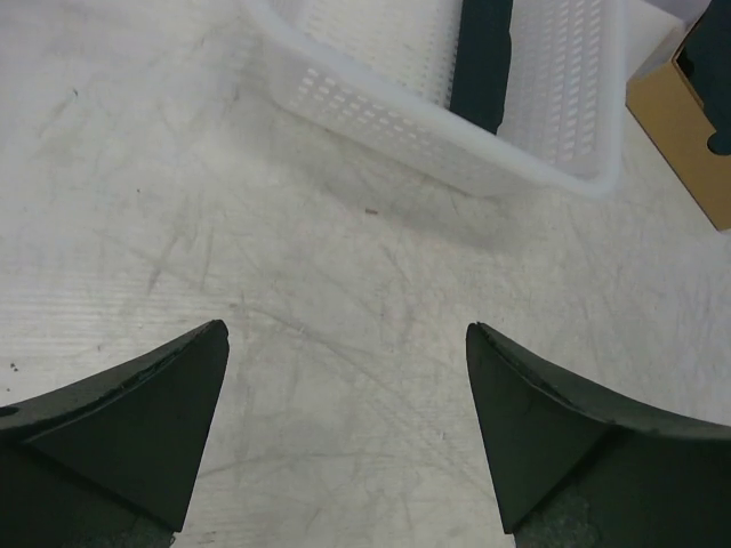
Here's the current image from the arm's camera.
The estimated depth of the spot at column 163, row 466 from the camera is 4.1 inches.
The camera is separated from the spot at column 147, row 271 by 10.4 inches.
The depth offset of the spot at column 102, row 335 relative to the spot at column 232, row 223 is -1.7 inches.
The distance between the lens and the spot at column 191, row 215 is 11.1 inches.
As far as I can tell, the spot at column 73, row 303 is 9.6 inches from the camera.
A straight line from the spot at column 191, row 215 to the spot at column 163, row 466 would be 8.1 inches long.
